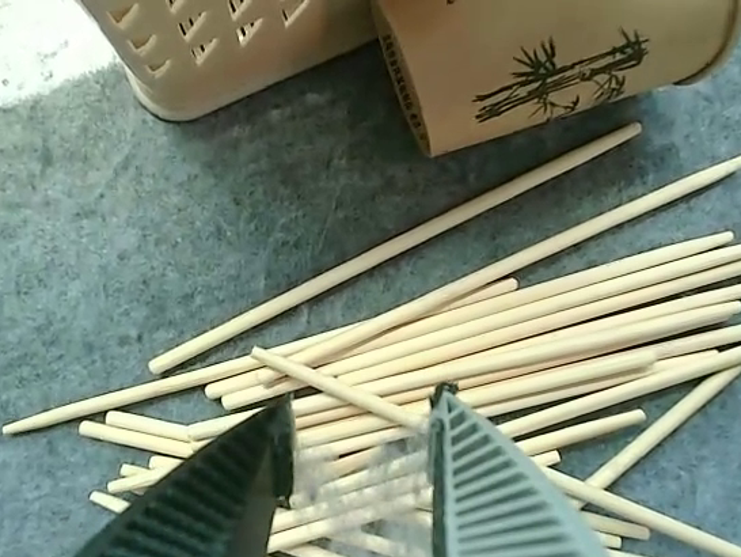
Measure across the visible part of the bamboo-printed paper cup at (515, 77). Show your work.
Physical span: about 9.8 cm
Opposite edges: (392, 77), (702, 77)
Span in the image = 702 - 392 = 310 px
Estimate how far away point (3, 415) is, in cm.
22.5
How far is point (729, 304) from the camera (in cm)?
20.8
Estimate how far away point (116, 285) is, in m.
0.227
